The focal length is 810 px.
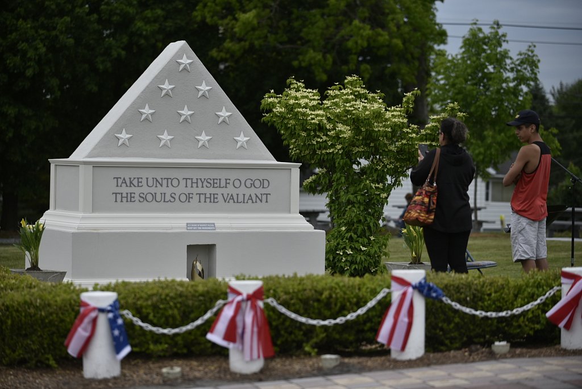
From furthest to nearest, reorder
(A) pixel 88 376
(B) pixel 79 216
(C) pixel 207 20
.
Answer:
(C) pixel 207 20 → (B) pixel 79 216 → (A) pixel 88 376

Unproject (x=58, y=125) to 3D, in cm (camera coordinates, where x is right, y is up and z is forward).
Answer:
(-749, 222, 2597)

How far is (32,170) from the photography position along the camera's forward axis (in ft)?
88.9

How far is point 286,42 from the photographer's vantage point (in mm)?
27906

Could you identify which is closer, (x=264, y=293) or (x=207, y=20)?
(x=264, y=293)

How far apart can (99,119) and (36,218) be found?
278 inches

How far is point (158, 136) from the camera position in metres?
10.7

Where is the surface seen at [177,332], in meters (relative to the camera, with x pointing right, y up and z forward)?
(-0.92, -1.11, 6.52)

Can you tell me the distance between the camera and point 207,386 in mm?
5855

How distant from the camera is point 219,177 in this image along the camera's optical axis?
10672 millimetres

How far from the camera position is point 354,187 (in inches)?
486

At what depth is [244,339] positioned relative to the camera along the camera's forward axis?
242 inches

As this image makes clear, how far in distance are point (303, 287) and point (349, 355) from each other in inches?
28.6

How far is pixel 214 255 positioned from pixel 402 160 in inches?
146

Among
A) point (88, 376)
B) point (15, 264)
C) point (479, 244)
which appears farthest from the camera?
point (479, 244)

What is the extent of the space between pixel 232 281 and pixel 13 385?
72.7 inches

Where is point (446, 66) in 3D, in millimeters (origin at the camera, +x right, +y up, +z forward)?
(5482, 4520, 28453)

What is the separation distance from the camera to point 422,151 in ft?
35.9

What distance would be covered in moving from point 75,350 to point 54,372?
0.62 meters

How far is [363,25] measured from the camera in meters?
26.2

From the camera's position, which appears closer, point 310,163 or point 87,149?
point 87,149

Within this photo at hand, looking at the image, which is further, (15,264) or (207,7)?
(207,7)

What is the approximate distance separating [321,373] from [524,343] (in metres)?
2.33
